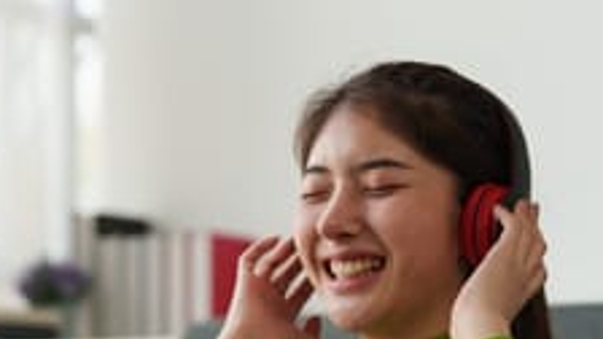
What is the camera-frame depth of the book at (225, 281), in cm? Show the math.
Edge pixels: (242, 235), (213, 319)
Physical span parallel to the image plane ~ 18.2 cm
Span in the image = sqrt((242 - 213)**2 + (319 - 235)**2) = 89 px
Focal length ~ 1860 px
Depth = focal length * physical span / span in the image = 1860 * 18.2 / 89 = 380.4 cm
